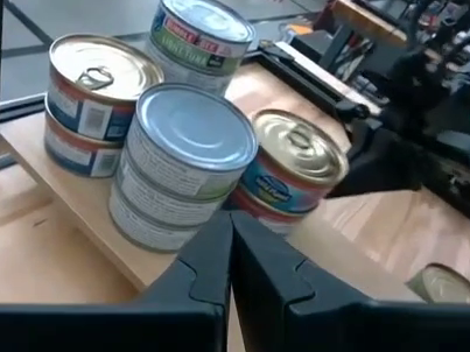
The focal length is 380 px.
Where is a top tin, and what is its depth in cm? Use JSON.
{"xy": [303, 149], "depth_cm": 28.7}
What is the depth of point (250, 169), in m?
0.279
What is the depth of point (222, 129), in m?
0.254
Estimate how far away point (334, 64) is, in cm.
168.8
